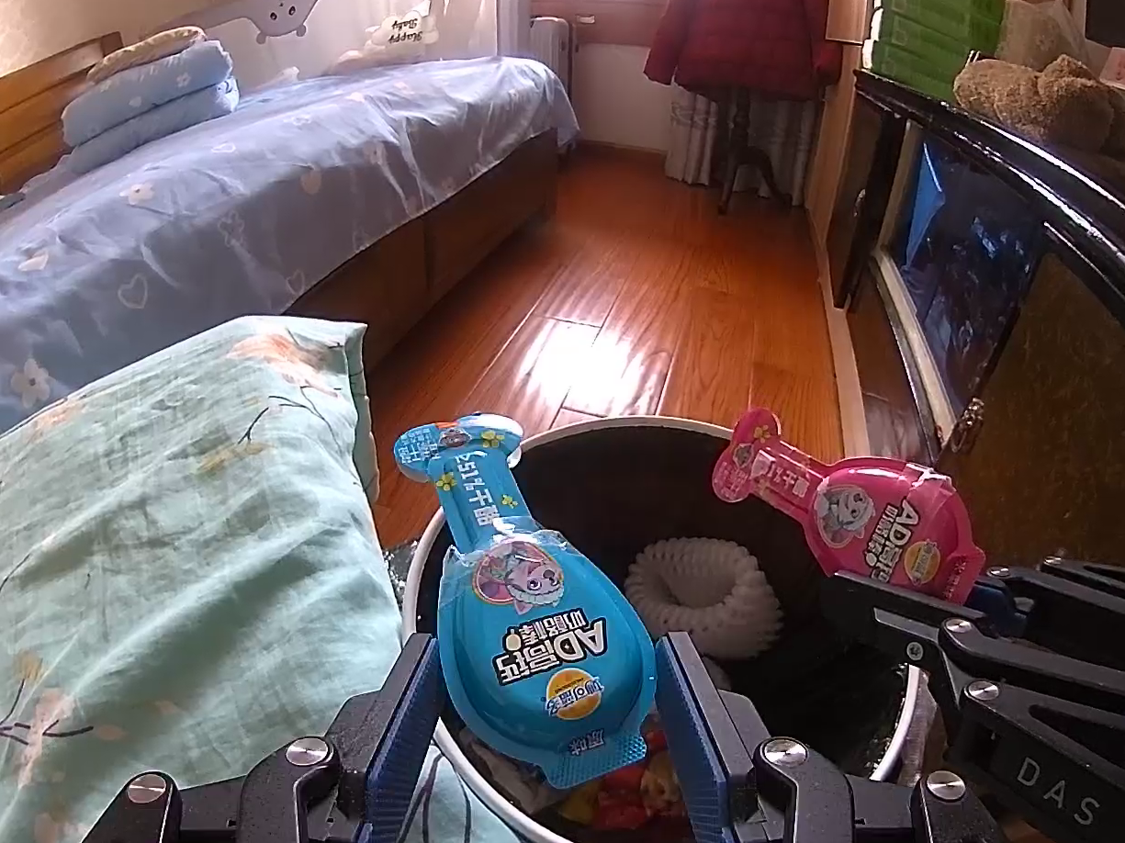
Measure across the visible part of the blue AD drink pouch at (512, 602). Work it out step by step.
Actual size ≈ 3.9 cm
Edge pixels: (438, 619), (610, 581)
Apparent size = √((610 - 438)² + (619 - 581)²) = 176 px
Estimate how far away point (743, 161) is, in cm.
180.9
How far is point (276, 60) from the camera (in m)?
1.48
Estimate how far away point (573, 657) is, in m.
0.11
